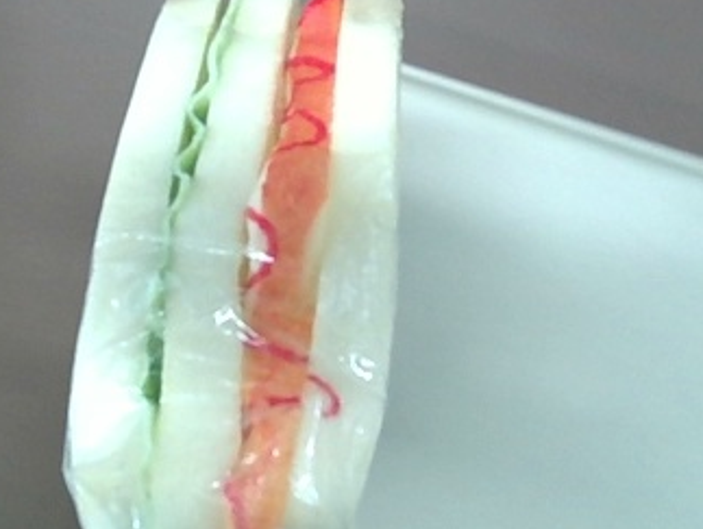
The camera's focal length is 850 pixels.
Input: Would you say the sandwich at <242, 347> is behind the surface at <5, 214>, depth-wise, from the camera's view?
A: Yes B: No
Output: B
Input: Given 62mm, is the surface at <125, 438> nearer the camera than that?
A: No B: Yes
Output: A
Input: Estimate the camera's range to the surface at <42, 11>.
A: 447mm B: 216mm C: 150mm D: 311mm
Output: D
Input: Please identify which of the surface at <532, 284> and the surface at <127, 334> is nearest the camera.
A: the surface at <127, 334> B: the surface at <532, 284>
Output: A
